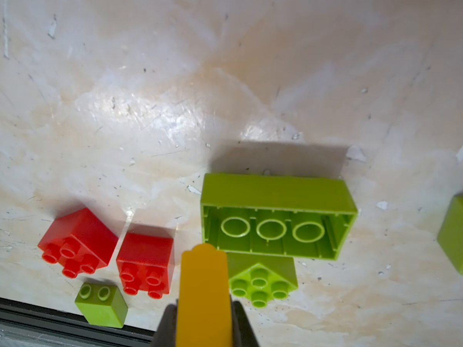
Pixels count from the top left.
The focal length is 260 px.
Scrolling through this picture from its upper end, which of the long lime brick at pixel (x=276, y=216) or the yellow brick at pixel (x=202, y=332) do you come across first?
the long lime brick
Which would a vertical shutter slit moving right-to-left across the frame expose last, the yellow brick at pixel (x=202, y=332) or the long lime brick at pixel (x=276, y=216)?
the yellow brick
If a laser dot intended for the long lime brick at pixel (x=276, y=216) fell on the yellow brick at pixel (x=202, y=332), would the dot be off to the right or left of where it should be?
left
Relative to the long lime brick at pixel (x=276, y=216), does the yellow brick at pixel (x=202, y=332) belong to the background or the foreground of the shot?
the foreground
